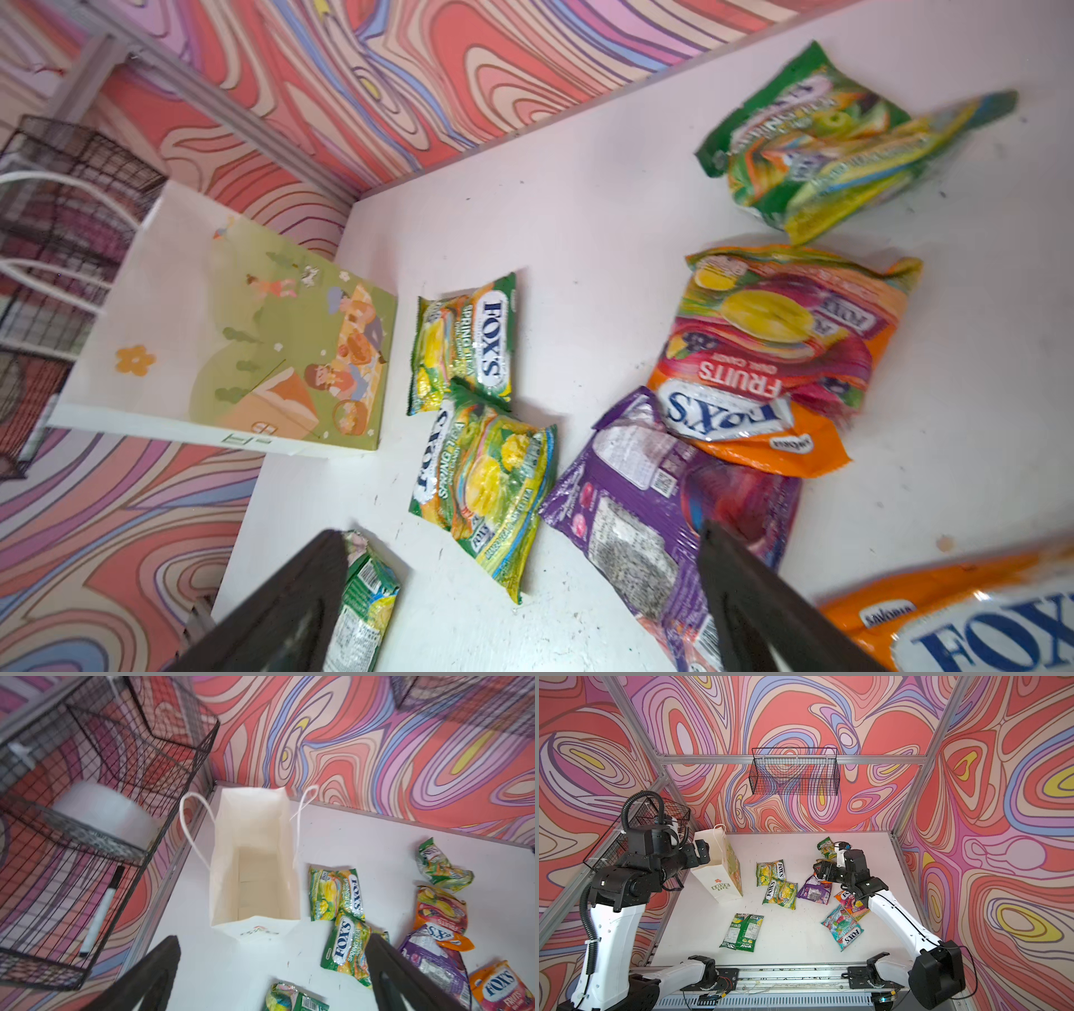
- Find: distance between gripper tips and the purple packet at (x=650, y=500).
- about 0.165 m
